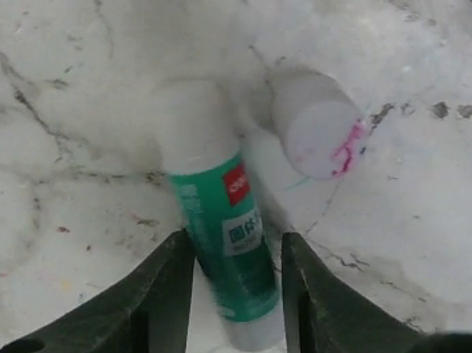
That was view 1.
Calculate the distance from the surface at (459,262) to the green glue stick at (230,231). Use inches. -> 3 in
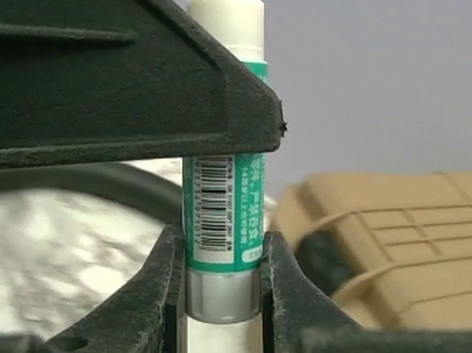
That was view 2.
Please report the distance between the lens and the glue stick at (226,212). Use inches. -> 5 in
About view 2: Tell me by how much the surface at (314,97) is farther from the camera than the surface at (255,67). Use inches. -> 22 in
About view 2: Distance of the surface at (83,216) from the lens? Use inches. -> 25 in
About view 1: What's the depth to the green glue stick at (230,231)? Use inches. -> 5 in
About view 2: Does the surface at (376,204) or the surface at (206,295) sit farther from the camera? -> The surface at (376,204)
